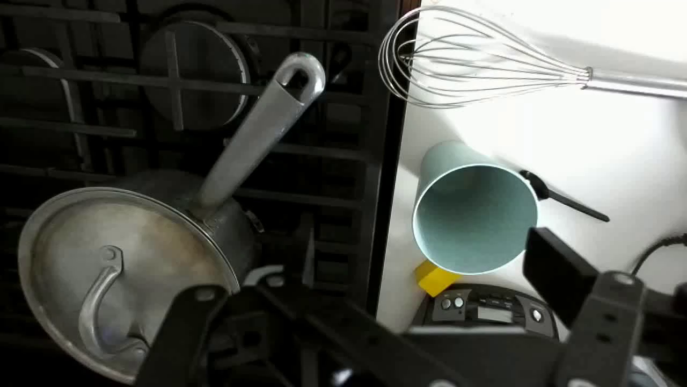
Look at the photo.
Give me the depth of the surface at [89, 177].
A: 41cm B: 20cm
A: 41cm
Say the depth of the surface at [319, 154].
A: 22cm B: 37cm C: 62cm D: 104cm
B: 37cm
Would you say the surface at [644, 237] or the surface at [472, 58] is farther from the camera?
A: the surface at [472, 58] B: the surface at [644, 237]
B: the surface at [644, 237]
Between the surface at [472, 58] and the surface at [194, 259], what's the distance?
A: 30cm B: 17cm
A: 30cm
Depth reading at the surface at [553, 202]?
A: 65cm B: 41cm
B: 41cm
Looking at this photo, is the surface at [194, 259] or the surface at [337, 129] farther from where the picture was taken?
A: the surface at [194, 259] B: the surface at [337, 129]
B: the surface at [337, 129]
Distance, the surface at [319, 154] to the surface at [553, 202]?
A: 25cm B: 13cm
A: 25cm
